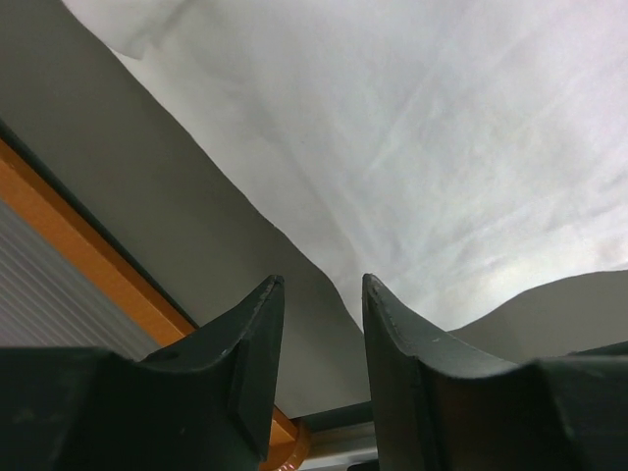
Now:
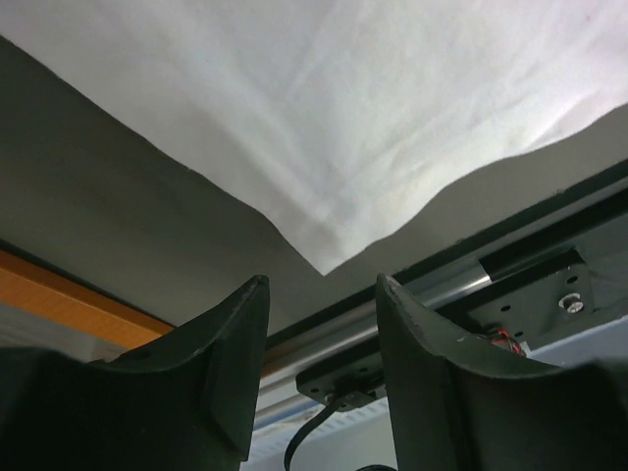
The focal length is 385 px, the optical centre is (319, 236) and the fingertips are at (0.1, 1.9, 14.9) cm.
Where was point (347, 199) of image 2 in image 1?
[413, 282]
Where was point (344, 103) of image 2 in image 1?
[415, 190]
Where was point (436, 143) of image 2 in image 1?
[510, 241]
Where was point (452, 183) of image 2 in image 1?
[534, 289]
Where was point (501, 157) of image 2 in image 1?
[594, 270]
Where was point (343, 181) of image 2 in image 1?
[410, 262]
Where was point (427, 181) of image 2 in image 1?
[500, 279]
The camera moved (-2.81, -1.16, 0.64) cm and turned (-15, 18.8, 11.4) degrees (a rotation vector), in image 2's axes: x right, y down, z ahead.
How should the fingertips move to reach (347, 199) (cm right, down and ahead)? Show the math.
In image 1: (413, 282)
Lens distortion: small
Without the rotation = (413, 282) rotated by (15, -18.8, -11.4) degrees = (282, 174)
Disparity in x = 282 − 347 = -65 px
Pixels from centre = 282 − 319 = -37 px
Depth = (focal length × move right − pixels from centre × move ahead) ÷ disparity = (385 × (-2.81) − (-37) × 0.64) ÷ (-65) = (-1081.85 − (-23.68)) ÷ (-65) = -1058.17 ÷ (-65) = 16.3 cm
Right of the camera = (x − centre x) × depth ÷ focal length = (347 − 319) × 16.3 ÷ 385 = 1.2 cm
Down from the camera = (y − centre y) × depth ÷ focal length = (199 − 236) × 16.3 ÷ 385 = -1.6 cm
Offset = (right, down, depth) − fingertips = (1.2, -1.6, 16.3) − (0.1, 1.9, 14.9) = (1.1, -3.5, 1.4) cm
If I closed now, would that point be between the fingertips? no
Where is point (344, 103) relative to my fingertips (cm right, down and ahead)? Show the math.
In image 1: (415, 190)
Lens distortion: small
Without the rotation = (415, 190) rotated by (15, -18.8, -11.4) degrees = (267, 78)
Disparity in x = 267 − 344 = -77 px
Pixels from centre = 267 − 319 = -52 px
Depth = (focal length × move right − pixels from centre × move ahead) ÷ disparity = (385 × (-2.81) − (-52) × 0.64) ÷ (-77) = (-1081.85 − (-33.28)) ÷ (-77) = -1048.57 ÷ (-77) = 13.6 cm
Right of the camera = (x − centre x) × depth ÷ focal length = (344 − 319) × 13.6 ÷ 385 = 0.9 cm
Down from the camera = (y − centre y) × depth ÷ focal length = (103 − 236) × 13.6 ÷ 385 = -4.7 cm
Offset = (right, down, depth) − fingertips = (0.9, -4.7, 13.6) − (0.1, 1.9, 14.9) = (0.8, -6.6, -1.3) cm
If I closed now, would that point be between the fingertips? no
